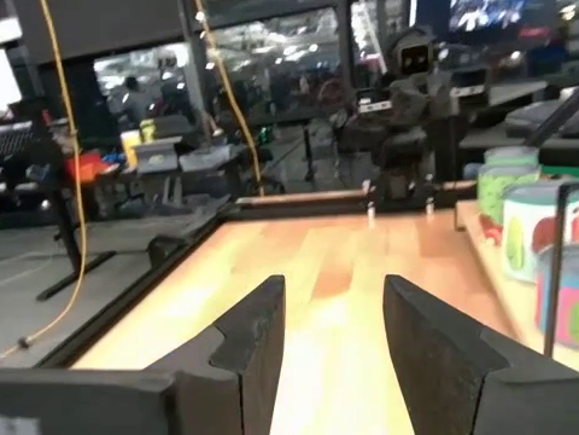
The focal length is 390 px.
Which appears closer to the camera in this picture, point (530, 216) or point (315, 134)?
point (530, 216)

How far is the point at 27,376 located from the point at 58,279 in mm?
3274

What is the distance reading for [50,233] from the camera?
3828mm

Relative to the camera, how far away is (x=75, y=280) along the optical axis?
2743 mm

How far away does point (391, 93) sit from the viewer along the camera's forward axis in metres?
0.56

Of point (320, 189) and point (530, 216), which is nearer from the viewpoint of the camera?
point (530, 216)

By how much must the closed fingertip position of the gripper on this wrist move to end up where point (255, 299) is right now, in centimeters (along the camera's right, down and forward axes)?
(-2.0, -0.2, -2.1)

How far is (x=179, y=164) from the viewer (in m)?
2.07

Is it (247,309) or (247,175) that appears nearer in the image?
(247,309)

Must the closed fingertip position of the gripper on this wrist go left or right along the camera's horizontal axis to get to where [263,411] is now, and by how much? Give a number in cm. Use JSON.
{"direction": "left", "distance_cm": 1.7}

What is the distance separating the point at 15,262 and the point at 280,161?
2.50 meters

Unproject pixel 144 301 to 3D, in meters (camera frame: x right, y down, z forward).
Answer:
(-0.201, 0.116, 0.542)

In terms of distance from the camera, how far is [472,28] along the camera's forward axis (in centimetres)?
102.9

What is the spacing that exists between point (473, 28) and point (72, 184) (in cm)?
214.1

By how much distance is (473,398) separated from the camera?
2.37 inches

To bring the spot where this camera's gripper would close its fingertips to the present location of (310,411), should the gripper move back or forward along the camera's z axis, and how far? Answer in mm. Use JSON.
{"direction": "forward", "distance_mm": 209}

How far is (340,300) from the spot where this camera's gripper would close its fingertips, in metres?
0.38

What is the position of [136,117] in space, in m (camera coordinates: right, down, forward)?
(-1.453, -0.949, 3.744)

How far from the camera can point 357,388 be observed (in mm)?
334

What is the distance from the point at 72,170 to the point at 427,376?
2.51 metres

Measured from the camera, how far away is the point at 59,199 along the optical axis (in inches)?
101.27

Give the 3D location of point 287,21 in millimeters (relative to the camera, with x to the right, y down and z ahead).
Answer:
(-15, -1757, 3500)

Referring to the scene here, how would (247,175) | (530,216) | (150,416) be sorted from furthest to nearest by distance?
1. (247,175)
2. (530,216)
3. (150,416)

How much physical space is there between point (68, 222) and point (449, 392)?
119.03 inches

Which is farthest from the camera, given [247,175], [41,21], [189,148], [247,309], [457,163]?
[41,21]

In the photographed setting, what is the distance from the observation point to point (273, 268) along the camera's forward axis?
23.16 inches

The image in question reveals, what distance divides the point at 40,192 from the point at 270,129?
82.47 inches
